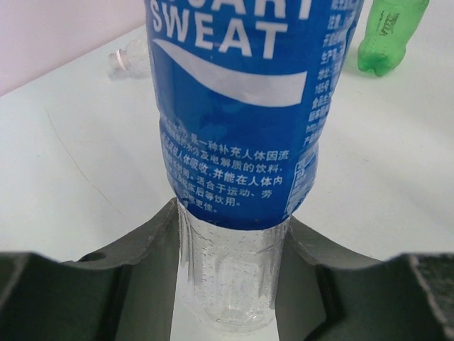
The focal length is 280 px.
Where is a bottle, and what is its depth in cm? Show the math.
Location: (393, 20)
Endpoints: (366, 26), (409, 40)
Apparent size = sqrt((409 - 366)^2 + (40 - 26)^2) = 45 px
Actual size ≈ 5.7 cm
Depth = focal length * actual size / apparent size = 280 * 5.7 / 45 = 35.5 cm
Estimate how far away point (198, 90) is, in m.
0.064
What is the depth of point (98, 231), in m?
0.321
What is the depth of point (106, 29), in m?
0.522
